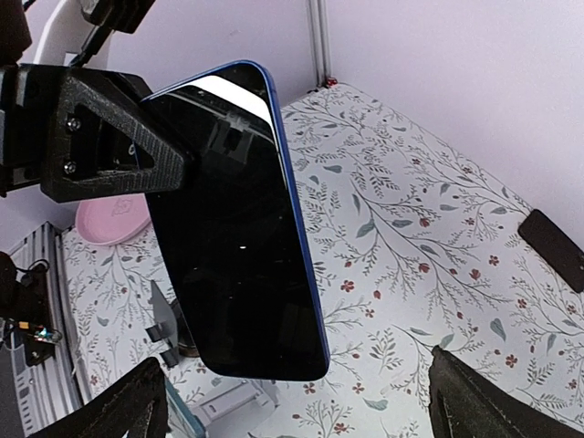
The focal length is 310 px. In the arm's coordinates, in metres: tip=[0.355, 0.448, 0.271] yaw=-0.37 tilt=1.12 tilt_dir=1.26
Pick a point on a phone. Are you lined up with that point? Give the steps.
Phone: at (230, 230)
Where the gripper would land, going straight down: (327, 412)
Offset right in the picture ≈ -0.025 m
Offset up in the picture ≈ 0.056 m
Picture right, in the arm's axes = (cos(yaw), sin(yaw)) = (cos(-0.37), sin(-0.37)) = (0.932, -0.362)
Picture up, in the arm's axes = (-sin(yaw), cos(yaw)) = (0.362, 0.932)
Move = offset right * picture right + offset up * picture up = -0.025 * (0.932, -0.362) + 0.056 * (0.362, 0.932) = (-0.003, 0.061) m
Goal = tip + move = (0.355, 0.448) + (-0.003, 0.061) = (0.352, 0.509) m
Length of the move = sqrt((-0.003)^2 + 0.061^2) = 0.061 m
Lined up (within 0.02 m)? 0.061 >= 0.02, so no
